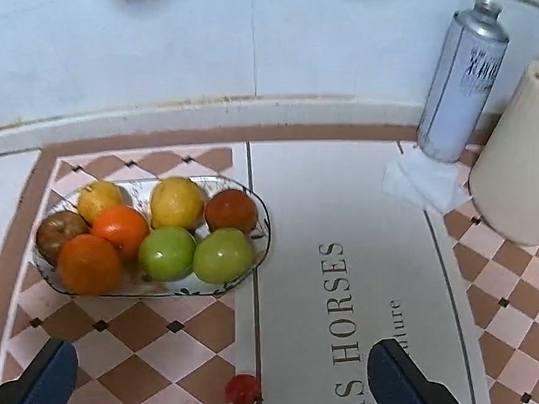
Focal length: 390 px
Do you know how wide the green apple at pixel (166, 249) is? Say it as you would aloud.
Six centimetres.
Depth reading at the fruit bowl? Say it as you would aloud.
Forty-one centimetres.
Length of the straight line joining the orange at pixel (90, 266) and the green apple at pixel (166, 249)? Say it as you would aloud.
Eight centimetres.
